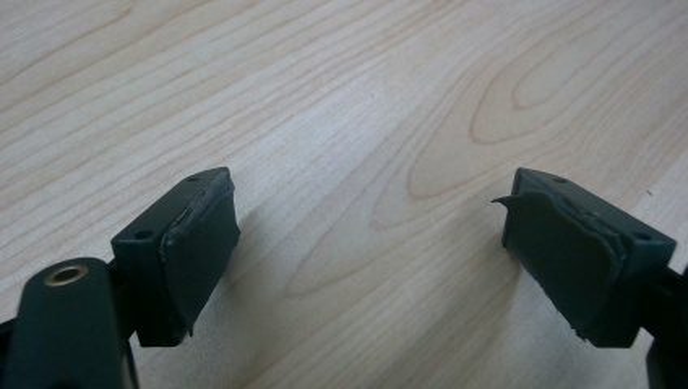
| point-to-point distance the surface at (578, 102)–the surface at (591, 73) (cm) | 1.6 |
| the surface at (393, 279) camera distance (cm) | 9.8 |
| the surface at (68, 218) depth from viewpoint (cm) | 10.6 |
| 3D dist the surface at (544, 200) to the surface at (218, 33) (cm) | 12.7 |
